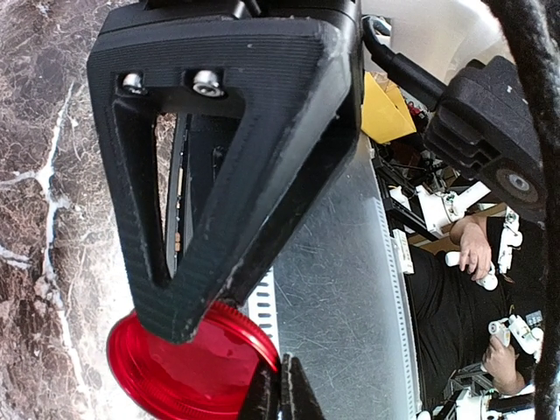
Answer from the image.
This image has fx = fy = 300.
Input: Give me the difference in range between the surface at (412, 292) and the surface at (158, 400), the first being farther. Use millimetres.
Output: 601
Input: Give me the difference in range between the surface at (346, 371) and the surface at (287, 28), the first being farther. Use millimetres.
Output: 302
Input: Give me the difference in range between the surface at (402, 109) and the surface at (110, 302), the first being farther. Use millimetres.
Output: 570
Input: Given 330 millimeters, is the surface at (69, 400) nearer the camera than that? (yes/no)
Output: yes
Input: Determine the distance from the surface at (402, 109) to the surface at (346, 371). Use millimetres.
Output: 699
